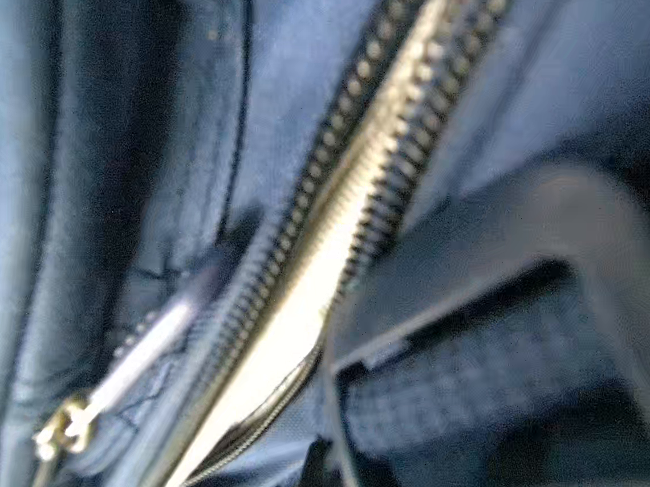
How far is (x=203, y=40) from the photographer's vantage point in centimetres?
5.4

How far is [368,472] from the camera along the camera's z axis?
6.8 centimetres

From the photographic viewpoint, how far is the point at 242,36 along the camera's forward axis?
0.052 metres

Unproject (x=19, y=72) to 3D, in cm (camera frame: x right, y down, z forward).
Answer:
(-4.0, -2.1, 5.1)

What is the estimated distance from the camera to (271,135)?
2.24 inches

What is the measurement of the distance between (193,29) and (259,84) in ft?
0.038

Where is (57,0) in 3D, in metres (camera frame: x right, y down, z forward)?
(-0.033, -0.029, 0.049)

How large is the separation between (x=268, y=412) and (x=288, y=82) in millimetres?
75

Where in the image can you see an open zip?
(362,178)

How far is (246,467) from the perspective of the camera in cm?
11.9

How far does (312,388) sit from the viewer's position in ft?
0.302

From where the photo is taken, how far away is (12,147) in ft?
0.178

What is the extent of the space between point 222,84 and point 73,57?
0.019 meters

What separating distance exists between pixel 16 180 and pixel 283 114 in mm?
39

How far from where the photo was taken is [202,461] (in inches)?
4.03
